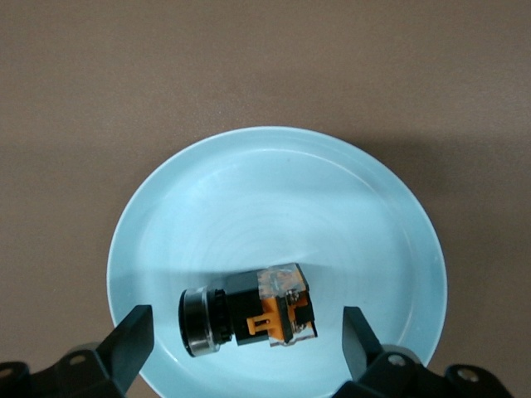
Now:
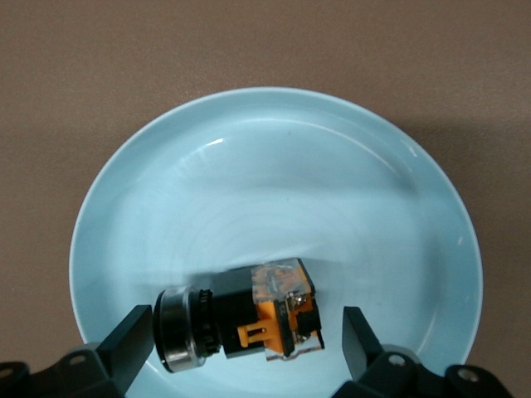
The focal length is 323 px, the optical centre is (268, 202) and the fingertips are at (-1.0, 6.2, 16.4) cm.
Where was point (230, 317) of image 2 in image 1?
[241, 310]
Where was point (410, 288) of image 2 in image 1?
[390, 286]
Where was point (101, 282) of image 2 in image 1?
[131, 282]
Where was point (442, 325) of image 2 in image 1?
[418, 316]
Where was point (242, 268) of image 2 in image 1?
[250, 271]
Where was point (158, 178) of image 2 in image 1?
[180, 197]
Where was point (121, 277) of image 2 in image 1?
[148, 277]
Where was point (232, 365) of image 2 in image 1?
[242, 351]
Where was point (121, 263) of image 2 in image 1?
[148, 266]
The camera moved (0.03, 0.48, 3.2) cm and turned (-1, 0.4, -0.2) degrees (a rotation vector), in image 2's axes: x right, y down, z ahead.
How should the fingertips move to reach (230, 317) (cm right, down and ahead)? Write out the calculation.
In image 1: (241, 310)
Lens distortion: small
Corrected for the turn = (241, 310) rotated by (1, -0.4, 0.2) degrees = (239, 304)
Disparity in y = 304 - 317 = -13 px
Pixels from centre = 304 - 202 = 102 px
Depth = (focal length × move down - pixels from centre × move ahead) / disparity = (323 × 0.48 - 102 × 3.2) / (-13) = (155.04 - 326.4) / (-13) = -171.36 / (-13) = 13.2 cm
Right of the camera = (x - centre x) × depth / focal length = (230 - 268) × 13.2 / 323 = -1.6 cm
Down from the camera = (y - centre y) × depth / focal length = (317 - 202) × 13.2 / 323 = 4.7 cm
From the fingertips = (right, down, depth) - fingertips = (-1.6, 4.7, 13.2) - (-1.0, 6.2, 16.4) = (-0.6, -1.5, -3.2) cm
Between the fingers? maybe
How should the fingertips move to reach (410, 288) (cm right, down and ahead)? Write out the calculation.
In image 1: (390, 286)
Lens distortion: small
Corrected for the turn = (390, 286) rotated by (1, -0.4, 0.2) degrees = (387, 280)
Disparity in x = 387 - 410 = -23 px
Pixels from centre = 387 - 268 = 119 px
Depth = (focal length × move right - pixels from centre × move ahead) / disparity = (323 × 0.03 - 119 × 3.2) / (-23) = (9.69 - 380.8) / (-23) = -371.11 / (-23) = 16.1 cm
Right of the camera ≈ 7.2 cm
Down from the camera ≈ 4.4 cm
From the fingertips = (right, down, depth) - fingertips = (7.2, 4.4, 16.1) - (-1.0, 6.2, 16.4) = (8.2, -1.8, -0.3) cm
Between the fingers? no
